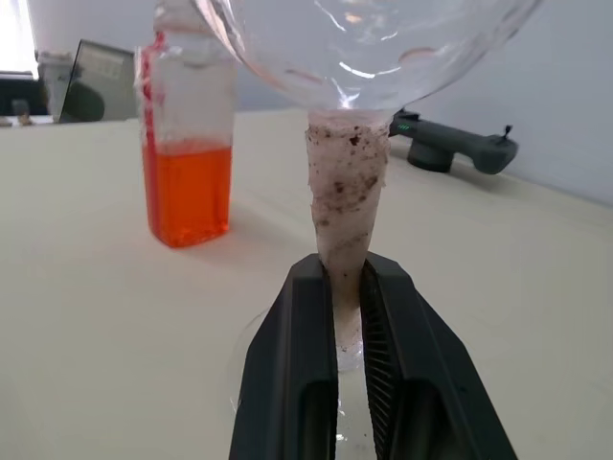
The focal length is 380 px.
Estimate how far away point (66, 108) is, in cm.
97.4
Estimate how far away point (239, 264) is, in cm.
26.6
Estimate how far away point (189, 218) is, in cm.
27.7
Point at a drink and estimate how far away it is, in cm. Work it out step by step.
Pixel: (186, 172)
Endpoints: (186, 140), (194, 243)
Apparent span = √((194 - 186)² + (243 - 140)²) = 103 px
Physical span ≈ 7.7 cm
Depth = focal length · physical span / apparent span = 380 · 7.7 / 103 = 28.4 cm
